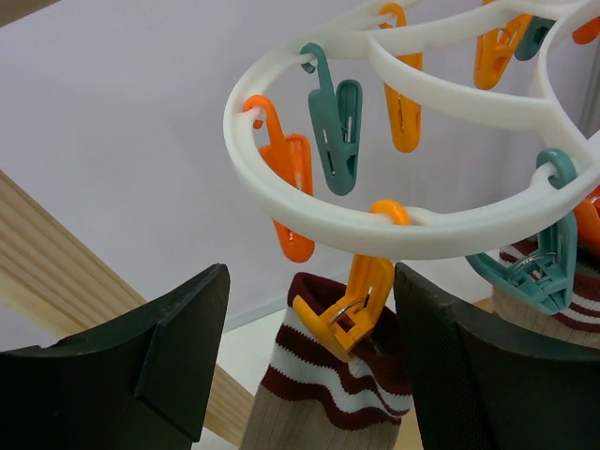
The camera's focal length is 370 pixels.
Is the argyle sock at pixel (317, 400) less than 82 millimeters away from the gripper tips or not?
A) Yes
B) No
A
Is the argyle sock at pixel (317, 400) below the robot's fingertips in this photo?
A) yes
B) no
A
